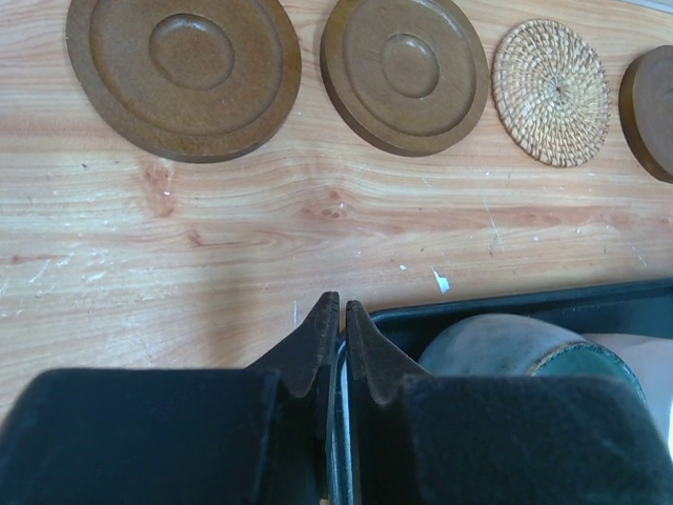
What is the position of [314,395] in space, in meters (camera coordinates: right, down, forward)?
(-0.004, 0.022, 0.065)

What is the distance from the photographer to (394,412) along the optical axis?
3.9 cm

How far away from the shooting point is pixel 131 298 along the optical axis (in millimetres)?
195

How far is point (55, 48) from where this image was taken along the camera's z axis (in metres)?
0.192

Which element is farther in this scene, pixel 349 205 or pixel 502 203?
pixel 502 203

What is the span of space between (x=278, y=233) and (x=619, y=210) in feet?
0.854

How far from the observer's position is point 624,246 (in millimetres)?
306

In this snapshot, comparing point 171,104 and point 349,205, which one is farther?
point 349,205

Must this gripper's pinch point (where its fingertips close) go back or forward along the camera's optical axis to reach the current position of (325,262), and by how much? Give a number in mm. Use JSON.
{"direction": "forward", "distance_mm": 79}

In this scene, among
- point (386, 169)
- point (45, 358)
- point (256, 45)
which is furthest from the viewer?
point (386, 169)

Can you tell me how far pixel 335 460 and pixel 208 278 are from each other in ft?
0.361

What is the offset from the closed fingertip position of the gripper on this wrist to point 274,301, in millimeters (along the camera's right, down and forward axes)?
(-35, 5, 68)

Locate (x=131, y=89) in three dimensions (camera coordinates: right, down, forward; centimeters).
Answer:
(-10.0, -7.9, 19.3)

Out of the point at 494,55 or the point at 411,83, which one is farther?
the point at 494,55

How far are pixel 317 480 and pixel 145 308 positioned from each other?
0.155 m

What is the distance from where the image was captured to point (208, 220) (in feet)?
0.686

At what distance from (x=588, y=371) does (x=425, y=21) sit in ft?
0.716

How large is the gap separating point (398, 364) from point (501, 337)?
11.9 cm

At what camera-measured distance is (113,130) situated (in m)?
0.198

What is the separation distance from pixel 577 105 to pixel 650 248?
0.413 ft

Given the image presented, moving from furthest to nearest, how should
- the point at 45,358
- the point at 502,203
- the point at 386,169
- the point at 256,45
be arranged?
the point at 502,203 → the point at 386,169 → the point at 256,45 → the point at 45,358

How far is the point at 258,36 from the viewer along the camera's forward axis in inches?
8.48

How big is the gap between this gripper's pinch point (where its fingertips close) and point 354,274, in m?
0.085

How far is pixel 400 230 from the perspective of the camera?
245 millimetres

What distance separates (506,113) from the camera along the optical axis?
27.2 cm

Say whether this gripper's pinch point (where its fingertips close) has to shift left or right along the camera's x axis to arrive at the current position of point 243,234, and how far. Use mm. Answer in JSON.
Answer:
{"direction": "left", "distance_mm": 51}

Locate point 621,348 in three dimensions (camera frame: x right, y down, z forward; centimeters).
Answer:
(15.7, 5.2, 22.8)
